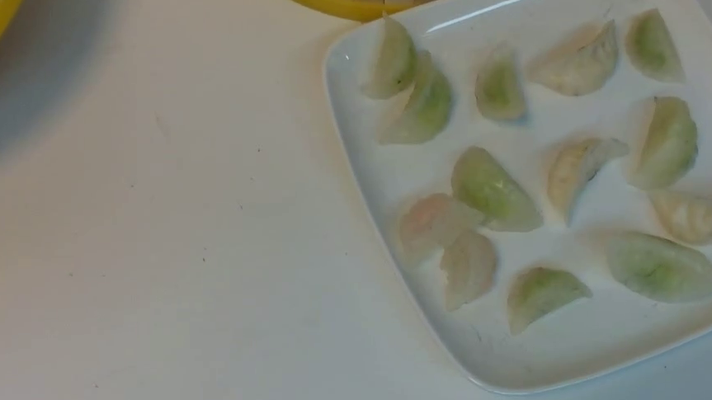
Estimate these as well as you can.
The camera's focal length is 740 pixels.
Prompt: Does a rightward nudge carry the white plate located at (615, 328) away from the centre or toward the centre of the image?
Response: away from the centre

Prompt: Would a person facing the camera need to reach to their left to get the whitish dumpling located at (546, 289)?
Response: yes

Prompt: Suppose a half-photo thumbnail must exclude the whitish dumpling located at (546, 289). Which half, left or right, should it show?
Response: left

